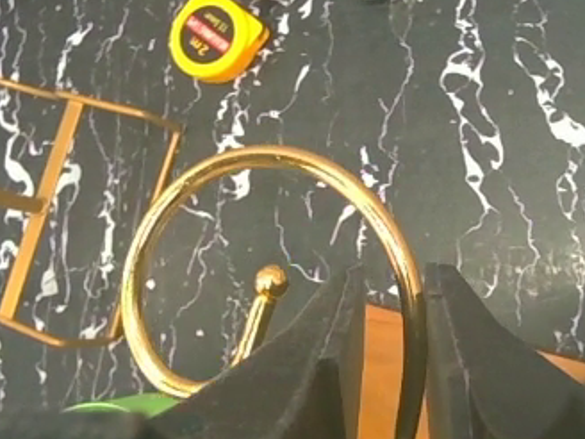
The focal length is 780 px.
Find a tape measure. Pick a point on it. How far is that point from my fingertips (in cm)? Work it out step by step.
Where the fingertips would meet: at (392, 276), depth ≈ 14.9 cm
Tape measure: at (220, 34), depth ≈ 50.5 cm
Forward = object depth - fingertip depth = 50.5 - 14.9 = 35.6 cm
Right of the fingertips ≈ -11.7 cm
Down from the fingertips ≈ -11.2 cm
Total distance = sqrt(forward^2 + right^2 + down^2) = sqrt(35.6^2 + (-11.7)^2 + (-11.2)^2) = 39.1 cm
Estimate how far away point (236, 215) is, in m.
0.507
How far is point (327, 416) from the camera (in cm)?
10.0
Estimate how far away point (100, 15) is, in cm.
55.5
